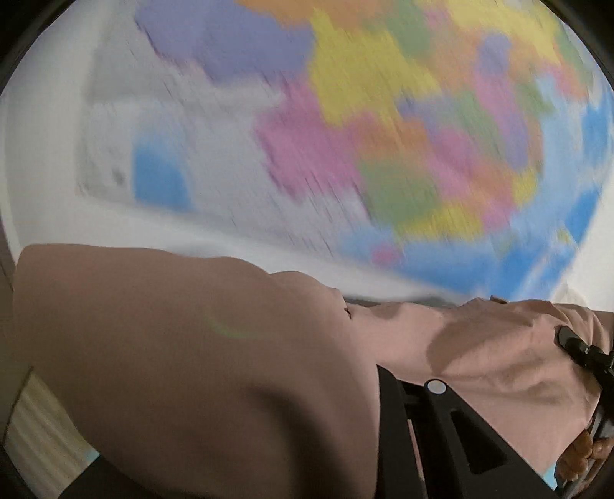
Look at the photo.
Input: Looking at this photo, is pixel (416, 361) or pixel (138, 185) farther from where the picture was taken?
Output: pixel (138, 185)
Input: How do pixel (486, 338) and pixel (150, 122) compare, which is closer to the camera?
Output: pixel (486, 338)
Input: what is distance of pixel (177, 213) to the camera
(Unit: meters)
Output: 0.282
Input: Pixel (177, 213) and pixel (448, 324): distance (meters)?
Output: 0.329
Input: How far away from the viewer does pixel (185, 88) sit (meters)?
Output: 0.187
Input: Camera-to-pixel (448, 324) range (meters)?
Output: 0.137
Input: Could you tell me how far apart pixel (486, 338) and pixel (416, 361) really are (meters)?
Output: 0.065
